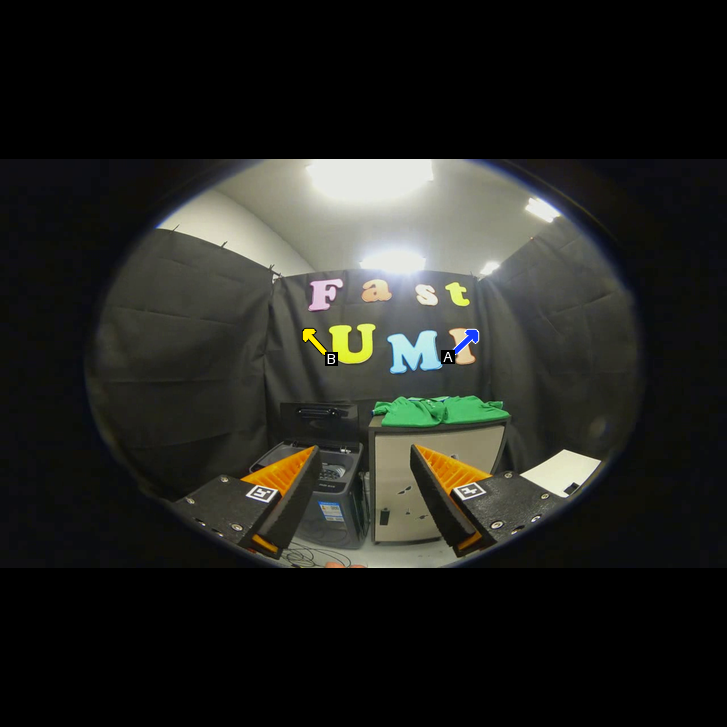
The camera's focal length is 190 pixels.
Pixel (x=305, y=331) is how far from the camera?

Around 48.0 inches.

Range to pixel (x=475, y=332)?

Around 47.2 inches.

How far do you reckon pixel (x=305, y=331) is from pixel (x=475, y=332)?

Around 48.7 inches.

